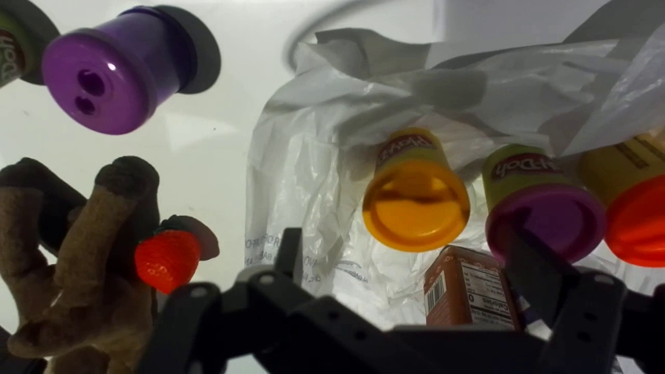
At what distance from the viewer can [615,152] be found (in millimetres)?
188

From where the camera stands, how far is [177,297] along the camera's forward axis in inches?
4.14

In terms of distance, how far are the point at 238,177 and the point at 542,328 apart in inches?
7.91

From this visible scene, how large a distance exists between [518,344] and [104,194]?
241 mm

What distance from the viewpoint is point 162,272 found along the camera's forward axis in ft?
0.851

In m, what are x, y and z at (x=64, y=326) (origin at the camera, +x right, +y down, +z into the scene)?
(-0.170, 0.087, 0.240)

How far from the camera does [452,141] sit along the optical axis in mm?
209

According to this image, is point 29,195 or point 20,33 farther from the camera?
point 29,195

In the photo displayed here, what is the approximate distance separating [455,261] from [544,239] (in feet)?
0.230

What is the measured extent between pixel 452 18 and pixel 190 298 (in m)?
0.164

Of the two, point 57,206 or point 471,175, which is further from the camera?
point 57,206

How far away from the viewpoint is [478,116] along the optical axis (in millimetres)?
188

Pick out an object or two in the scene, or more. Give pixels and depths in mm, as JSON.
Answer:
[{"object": "teal-lidded green cup", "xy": [10, 55], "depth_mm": 200}, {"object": "brown plush toy animal", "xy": [91, 307], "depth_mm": 253}, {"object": "orange-red-lidded yellow cup", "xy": [641, 218], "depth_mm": 169}]

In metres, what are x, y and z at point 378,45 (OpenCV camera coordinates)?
(0.022, -0.072, 0.191)

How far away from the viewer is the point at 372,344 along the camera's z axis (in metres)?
0.082

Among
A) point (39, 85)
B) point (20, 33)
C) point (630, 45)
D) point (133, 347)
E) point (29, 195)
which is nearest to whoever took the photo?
point (630, 45)

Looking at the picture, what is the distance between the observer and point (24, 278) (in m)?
0.238

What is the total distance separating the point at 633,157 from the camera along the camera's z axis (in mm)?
180
